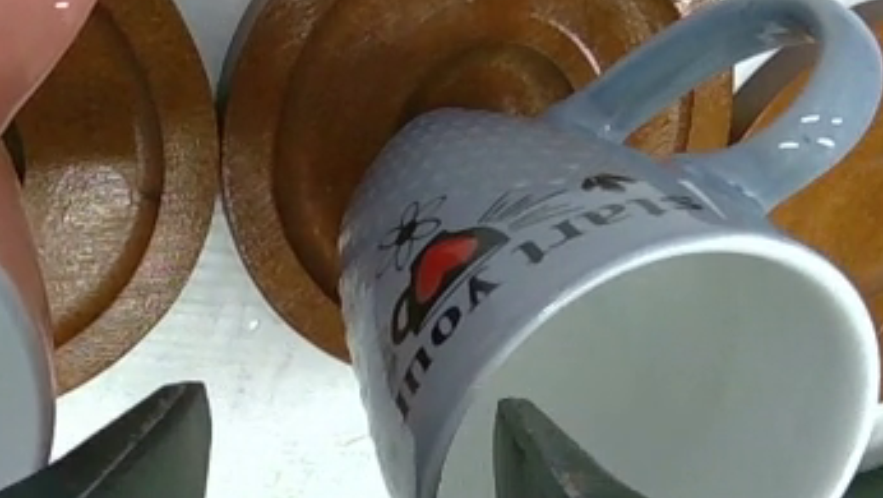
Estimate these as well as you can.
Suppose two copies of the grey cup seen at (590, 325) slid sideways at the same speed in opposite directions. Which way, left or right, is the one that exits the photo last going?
Left.
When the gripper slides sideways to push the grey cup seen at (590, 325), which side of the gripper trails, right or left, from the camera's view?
Left.
